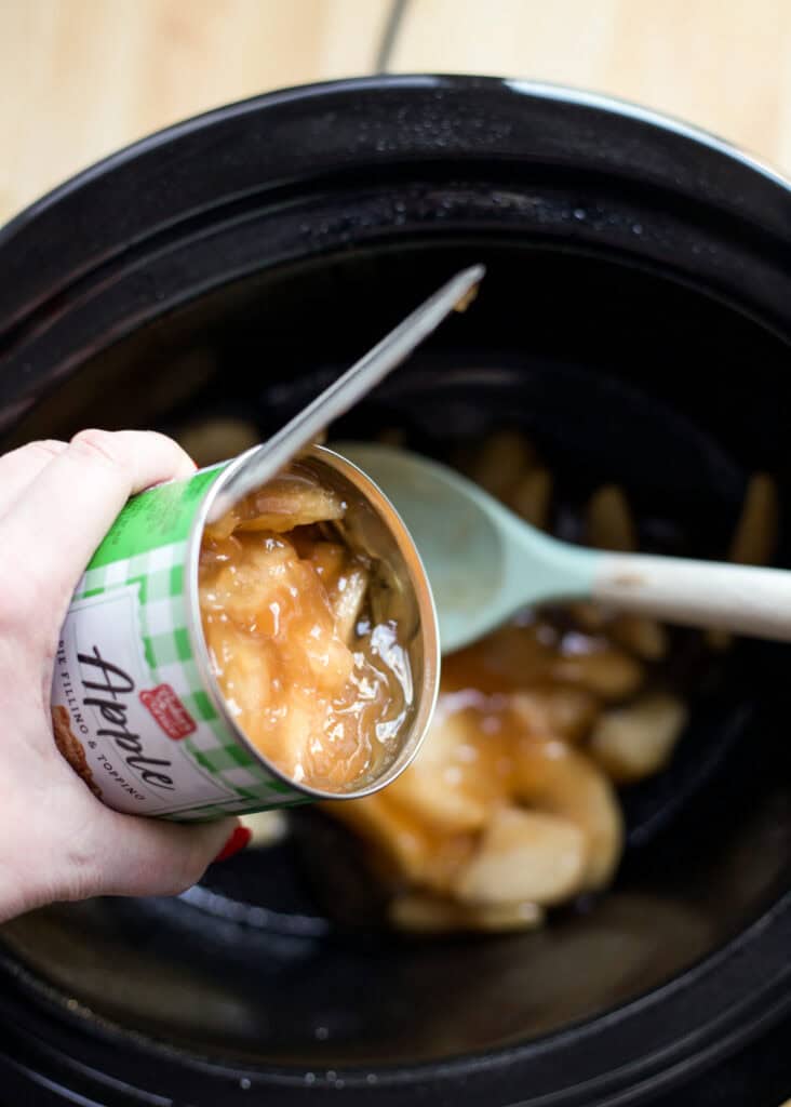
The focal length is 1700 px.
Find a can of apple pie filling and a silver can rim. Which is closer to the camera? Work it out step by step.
Can of apple pie filling: at (169, 674), depth ≈ 32.0 cm
Silver can rim: at (424, 617), depth ≈ 35.4 cm
Compare the depths: 32.0 < 35.4
Closer: can of apple pie filling
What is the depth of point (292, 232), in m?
0.44
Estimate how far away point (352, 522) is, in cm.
35.9
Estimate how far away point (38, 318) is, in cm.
42.7
